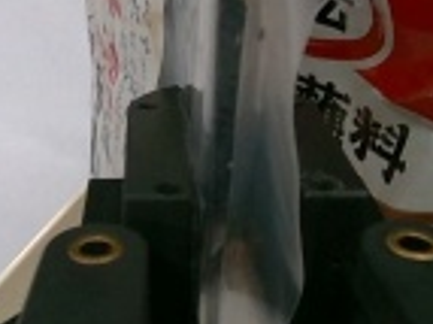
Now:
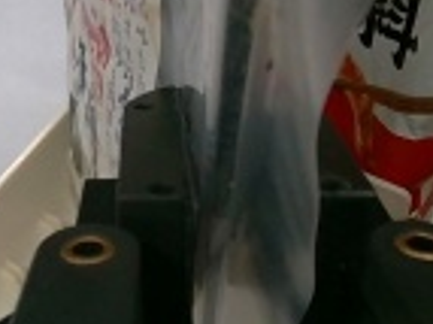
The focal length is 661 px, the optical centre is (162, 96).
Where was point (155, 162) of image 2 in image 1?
on the gripper
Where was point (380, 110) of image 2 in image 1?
hidden
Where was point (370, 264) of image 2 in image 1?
on the gripper
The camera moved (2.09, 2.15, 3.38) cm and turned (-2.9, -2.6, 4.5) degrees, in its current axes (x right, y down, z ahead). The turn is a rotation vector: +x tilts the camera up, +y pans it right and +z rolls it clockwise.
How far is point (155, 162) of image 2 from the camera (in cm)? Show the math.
Same point in image 1: it moves with the camera, so can't triangulate
Depth ≈ 8.5 cm
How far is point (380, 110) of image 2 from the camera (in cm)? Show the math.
Same point in image 1: hidden, so can't triangulate
Depth ≈ 21.1 cm
